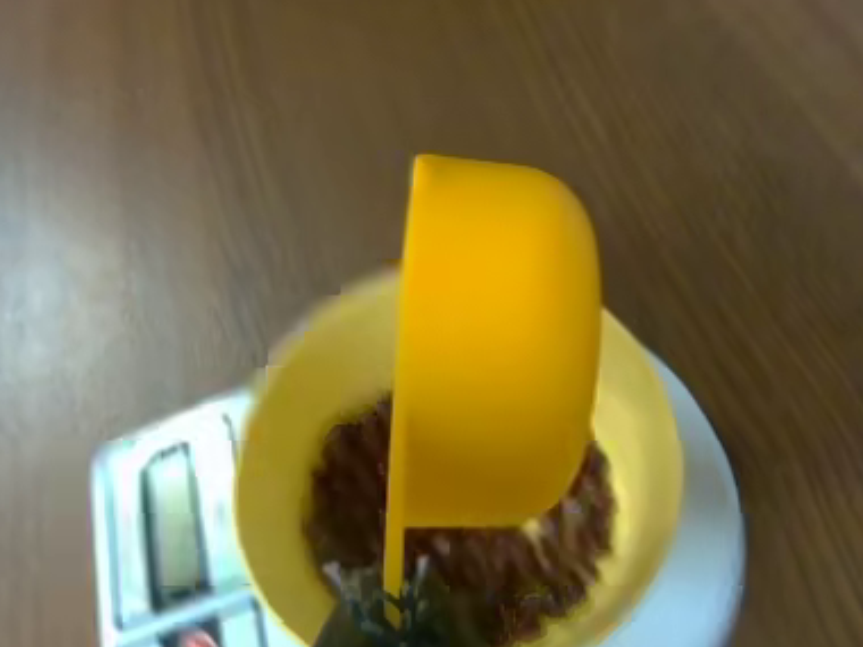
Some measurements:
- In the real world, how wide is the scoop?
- Somewhere near 2.8 centimetres.
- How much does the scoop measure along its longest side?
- Around 5.5 centimetres long.
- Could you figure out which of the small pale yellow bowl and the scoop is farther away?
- The small pale yellow bowl is deeper.
